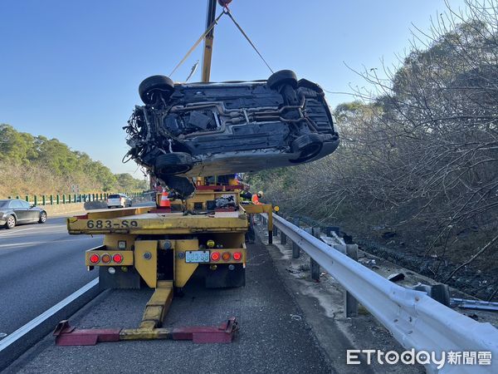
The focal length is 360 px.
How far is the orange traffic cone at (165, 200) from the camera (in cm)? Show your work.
Opposite edges: (164, 191), (164, 207)
Real size ≈ 33.0 cm
Apparent size = 207 - 191 = 16 px
Distance from the camera = focal length · real size / apparent size = 360 · 33.0 / 16 = 742.5 cm
